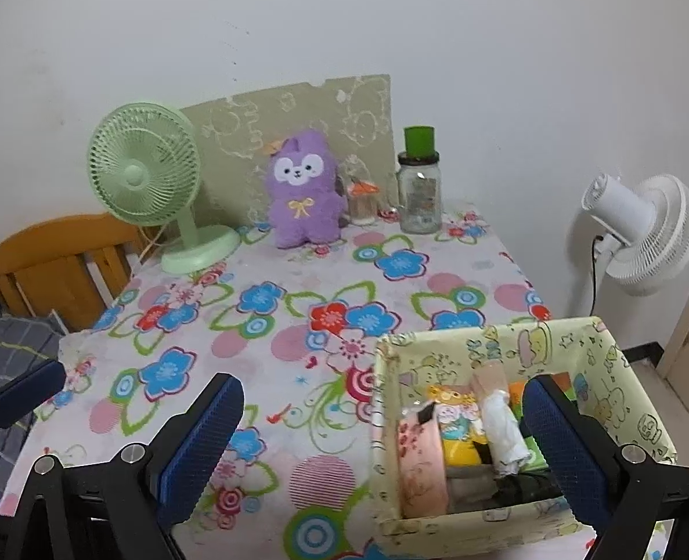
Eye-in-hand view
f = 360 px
Can you tell me which is farther away, point [284, 11] or point [534, 215]?
point [534, 215]
What's the distance from my viewpoint to point [551, 94], in centimeters? Digits only.
59.0
From the camera, how far is point [669, 425], in centimeters? Digits only.
78.6
checking depth order, point [415, 442] or point [186, 501] nearer the camera?
point [186, 501]
Please tell me the depth of point [350, 151] as seen from the camera. [centimeters] Digits only.
68.7
how far is it point [186, 501] to point [350, 151]
[centimeters] Digits only.
69.2
What is the direct line distance between point [284, 11] and point [669, 425], in centimeters? Digits only.
164.2
